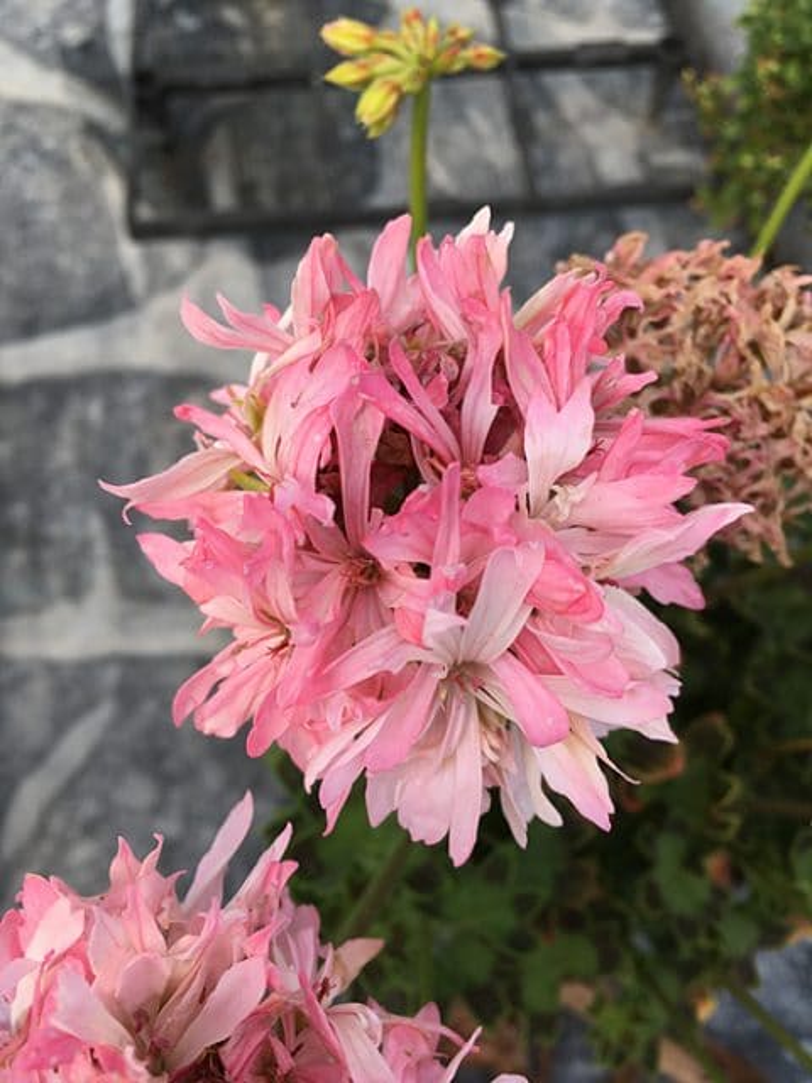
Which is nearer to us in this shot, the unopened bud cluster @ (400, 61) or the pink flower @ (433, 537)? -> pink flower
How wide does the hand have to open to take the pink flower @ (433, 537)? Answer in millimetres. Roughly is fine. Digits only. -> 80
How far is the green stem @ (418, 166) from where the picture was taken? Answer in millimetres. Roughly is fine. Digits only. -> 305
